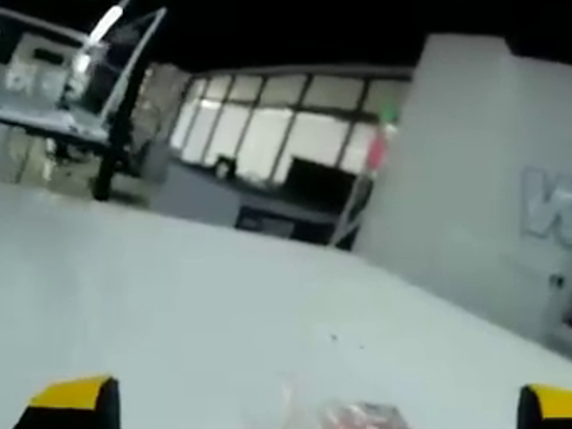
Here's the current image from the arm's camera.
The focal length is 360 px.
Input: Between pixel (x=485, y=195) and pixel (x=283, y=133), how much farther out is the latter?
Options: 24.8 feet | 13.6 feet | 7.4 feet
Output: 7.4 feet
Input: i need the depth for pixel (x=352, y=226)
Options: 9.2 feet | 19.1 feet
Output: 9.2 feet
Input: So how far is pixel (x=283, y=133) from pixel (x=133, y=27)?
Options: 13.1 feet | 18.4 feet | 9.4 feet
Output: 13.1 feet
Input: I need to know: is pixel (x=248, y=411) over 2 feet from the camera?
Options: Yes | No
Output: No
